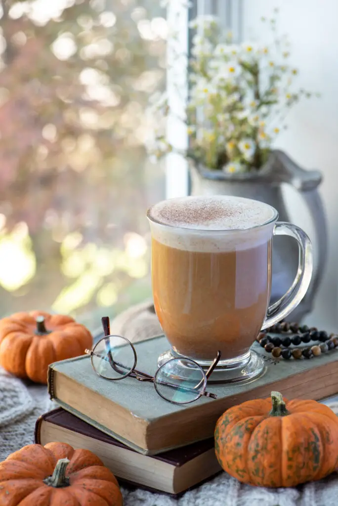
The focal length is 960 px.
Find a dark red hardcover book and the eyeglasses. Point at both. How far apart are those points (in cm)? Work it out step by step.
Dark red hardcover book: pixel (128, 459), depth ~ 65.5 cm
Eyeglasses: pixel (164, 379), depth ~ 68.2 cm
Difference in the image plane ~ 5.7 cm
Depth difference = 68.2 - 65.5 = 2.7 cm
Distance = sqrt(difference in the image plane**2 + depth difference**2) = sqrt(5.7**2 + 2.7**2) = 6.3 cm
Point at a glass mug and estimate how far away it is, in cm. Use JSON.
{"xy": [219, 278], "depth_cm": 66.5}
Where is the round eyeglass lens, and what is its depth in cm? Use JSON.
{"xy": [180, 380], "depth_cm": 68.2}
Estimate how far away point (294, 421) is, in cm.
61.6
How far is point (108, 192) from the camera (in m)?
1.274
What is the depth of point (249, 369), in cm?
70.4
